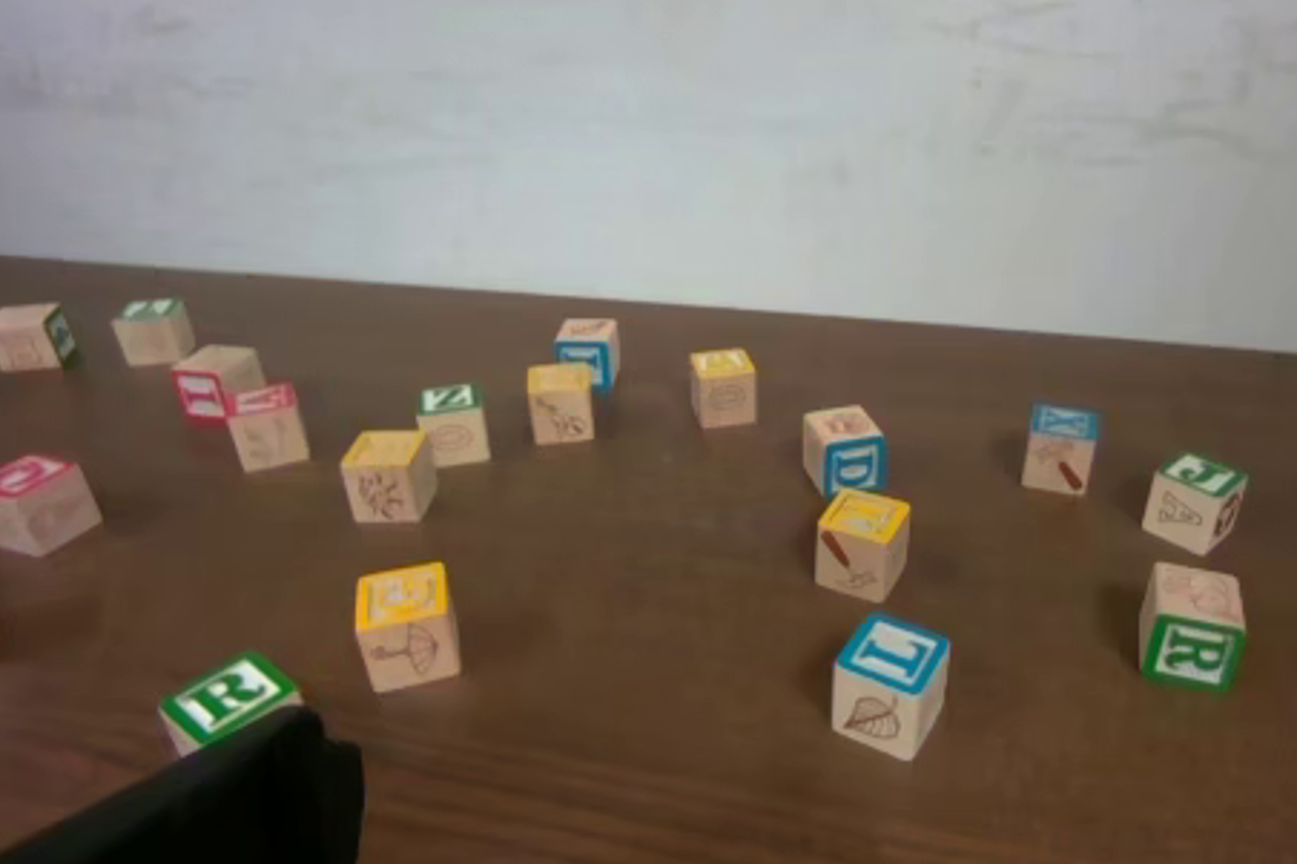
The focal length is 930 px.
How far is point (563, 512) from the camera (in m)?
0.430
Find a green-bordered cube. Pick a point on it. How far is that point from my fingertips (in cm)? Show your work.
Where the fingertips would meet: at (787, 766), depth ≈ 9.5 cm
Green-bordered cube: at (1189, 647), depth ≈ 33.5 cm
Ahead = object depth - fingertip depth = 33.5 - 9.5 = 24.0 cm
Right of the fingertips ≈ 14.5 cm
Down from the fingertips ≈ 4.6 cm
Distance = sqrt(ahead^2 + right^2 + down^2) = sqrt(24.0^2 + 14.5^2 + 4.6^2) = 28.4 cm
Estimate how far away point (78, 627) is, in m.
0.358
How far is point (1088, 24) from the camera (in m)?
0.521
